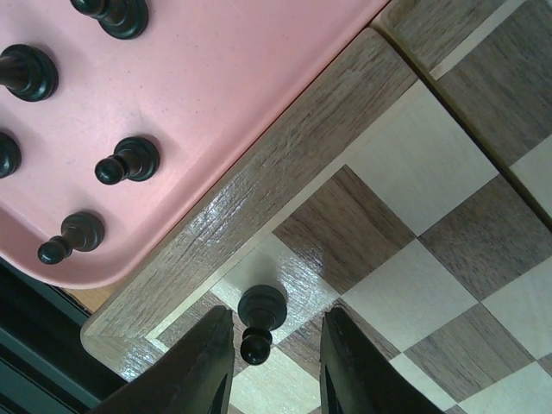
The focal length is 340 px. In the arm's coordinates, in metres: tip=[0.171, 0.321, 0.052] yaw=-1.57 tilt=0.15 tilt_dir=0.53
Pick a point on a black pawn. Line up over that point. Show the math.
Black pawn: pixel (134, 161)
Spot straight below the gripper: (281, 317)
Error right in the image ≈ -0.050 m
Error up in the image ≈ 0.042 m
Image right, in the arm's axes = (cos(yaw), sin(yaw)) = (cos(-1.57), sin(-1.57)) = (0.001, -1.000)
Image up, in the arm's axes = (-sin(yaw), cos(yaw)) = (1.000, 0.001)
Move = error right × image right + error up × image up = -0.050 × (0.001, -1.000) + 0.042 × (1.000, 0.001) = (0.042, 0.050) m
Goal = tip + move = (0.171, 0.321) + (0.042, 0.050) = (0.213, 0.371) m
Length of the move = √(0.042² + 0.050²) = 0.065 m
Lined up to begin with (within 0.02 m)? 0.065 ≥ 0.02, so no
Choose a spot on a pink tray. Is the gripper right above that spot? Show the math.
Pink tray: pixel (216, 68)
Spot straight below the gripper: (281, 317)
Error right in the image ≈ -0.024 m
Error up in the image ≈ 0.071 m
Image right, in the arm's axes = (cos(yaw), sin(yaw)) = (cos(-1.57), sin(-1.57)) = (0.001, -1.000)
Image up, in the arm's axes = (-sin(yaw), cos(yaw)) = (1.000, 0.001)
Move = error right × image right + error up × image up = -0.024 × (0.001, -1.000) + 0.071 × (1.000, 0.001) = (0.071, 0.024) m
Goal = tip + move = (0.171, 0.321) + (0.071, 0.024) = (0.242, 0.345) m
Length of the move = √(0.071² + 0.024²) = 0.075 m
Lined up (within 0.02 m)? 0.075 ≥ 0.02, so no
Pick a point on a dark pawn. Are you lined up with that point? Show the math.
Dark pawn: pixel (28, 71)
Spot straight below the gripper: (281, 317)
Error right in the image ≈ -0.083 m
Error up in the image ≈ 0.070 m
Image right, in the arm's axes = (cos(yaw), sin(yaw)) = (cos(-1.57), sin(-1.57)) = (0.001, -1.000)
Image up, in the arm's axes = (-sin(yaw), cos(yaw)) = (1.000, 0.001)
Move = error right × image right + error up × image up = -0.083 × (0.001, -1.000) + 0.070 × (1.000, 0.001) = (0.070, 0.083) m
Goal = tip + move = (0.171, 0.321) + (0.070, 0.083) = (0.241, 0.404) m
Length of the move = √(0.070² + 0.083²) = 0.109 m
Lined up (within 0.02 m)? 0.109 ≥ 0.02, so no
